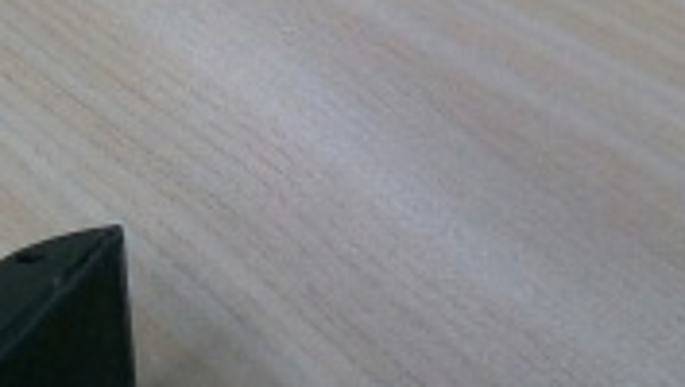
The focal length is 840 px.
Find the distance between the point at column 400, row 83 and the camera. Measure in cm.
12.3 cm
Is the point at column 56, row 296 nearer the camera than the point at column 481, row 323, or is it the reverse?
the point at column 56, row 296
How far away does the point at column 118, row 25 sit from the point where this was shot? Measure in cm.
13.3 cm
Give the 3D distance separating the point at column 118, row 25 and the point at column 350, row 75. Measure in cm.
3.7 cm
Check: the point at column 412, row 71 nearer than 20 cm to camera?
yes
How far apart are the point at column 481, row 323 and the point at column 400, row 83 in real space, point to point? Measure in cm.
3.9 cm
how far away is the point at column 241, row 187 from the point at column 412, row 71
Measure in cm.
3.0 cm
